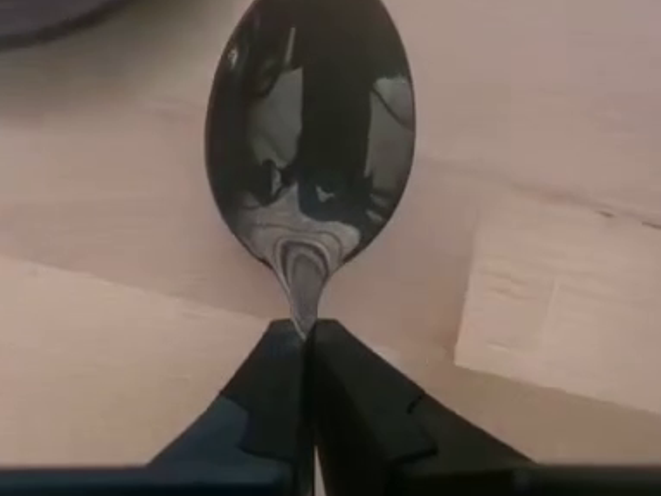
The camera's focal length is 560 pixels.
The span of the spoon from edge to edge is 43 mm.
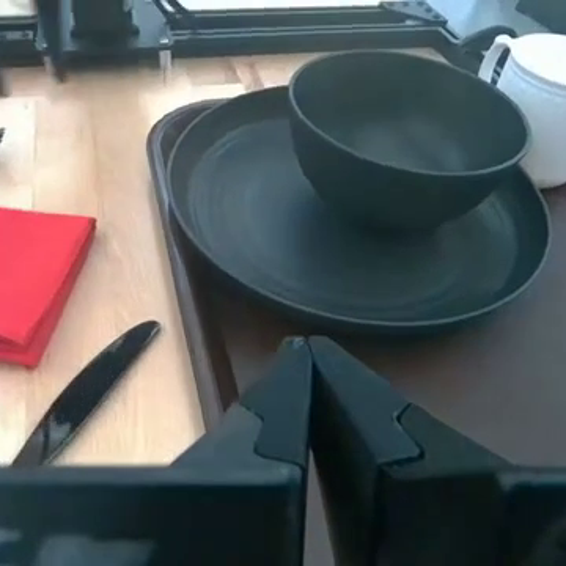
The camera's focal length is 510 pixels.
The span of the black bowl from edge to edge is 127 mm.
